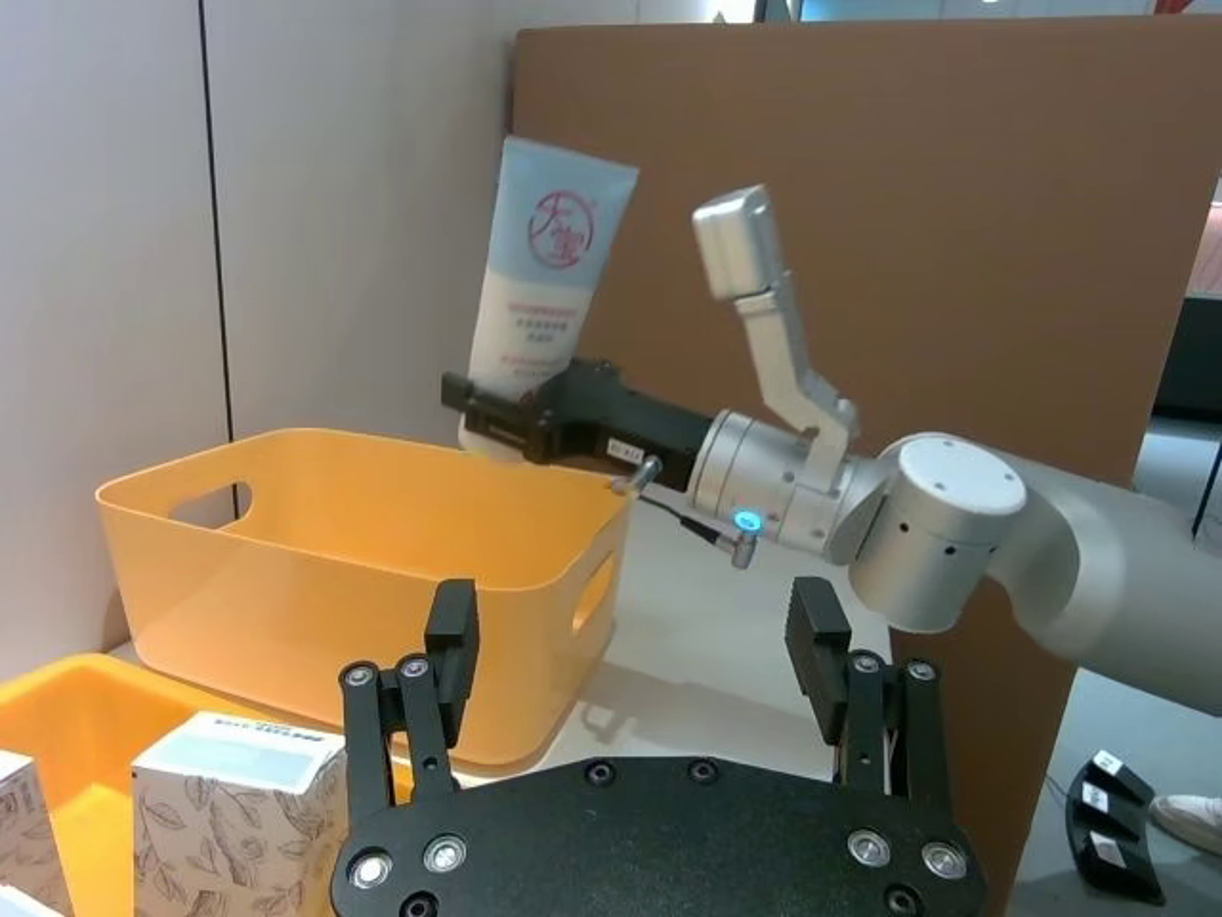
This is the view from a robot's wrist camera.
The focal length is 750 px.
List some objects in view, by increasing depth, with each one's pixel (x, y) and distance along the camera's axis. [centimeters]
- white patterned box: [233, 816]; 24.5 cm
- light orange plastic basket: [83, 721]; 35.7 cm
- yellow plastic bin: [338, 554]; 62.0 cm
- brown cardboard panel: [991, 230]; 73.7 cm

